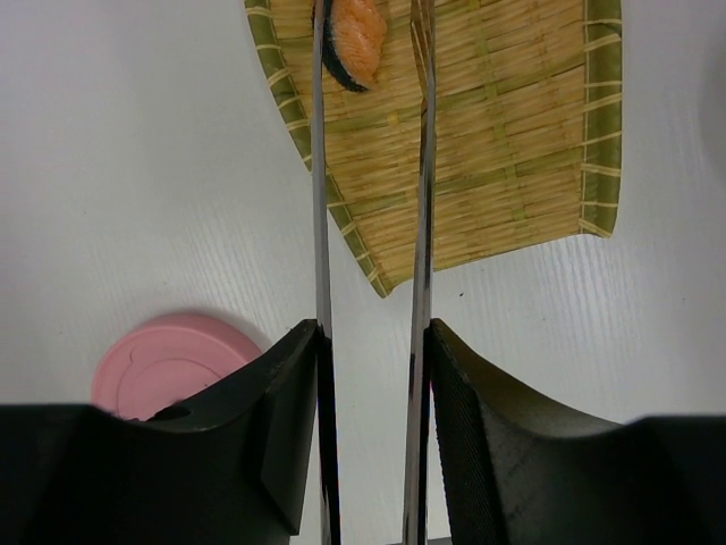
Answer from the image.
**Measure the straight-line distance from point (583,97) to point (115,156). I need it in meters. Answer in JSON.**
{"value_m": 0.265}

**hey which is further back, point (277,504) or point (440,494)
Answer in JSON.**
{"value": "point (440,494)"}

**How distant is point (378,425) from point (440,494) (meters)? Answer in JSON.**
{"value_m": 0.067}

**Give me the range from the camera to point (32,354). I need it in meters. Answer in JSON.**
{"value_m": 0.302}

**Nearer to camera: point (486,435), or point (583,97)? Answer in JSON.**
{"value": "point (486,435)"}

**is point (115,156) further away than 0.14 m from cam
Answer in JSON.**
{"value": true}

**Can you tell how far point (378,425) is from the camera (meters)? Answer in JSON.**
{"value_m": 0.292}

